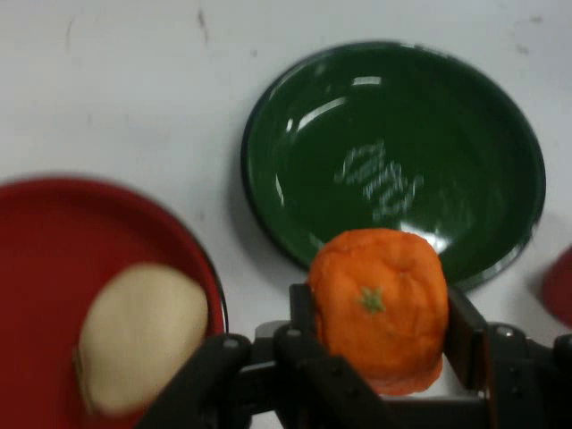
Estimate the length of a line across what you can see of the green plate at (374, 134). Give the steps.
Physical size ≈ 23.0 cm
Edge pixels: (243, 140), (545, 181)
Size in the image = sqrt((545 - 243)^2 + (181 - 140)^2) = 305 px
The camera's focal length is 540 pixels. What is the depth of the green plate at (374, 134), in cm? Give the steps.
Distance = focal length * physical size / size in the image = 540 * 23.0 / 305 = 40.7 cm
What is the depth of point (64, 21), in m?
0.48
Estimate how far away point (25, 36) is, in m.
0.48
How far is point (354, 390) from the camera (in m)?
0.10
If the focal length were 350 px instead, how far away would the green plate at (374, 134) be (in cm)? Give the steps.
Distance = focal length * physical size / size in the image = 350 * 23.0 / 305 = 26.4 cm
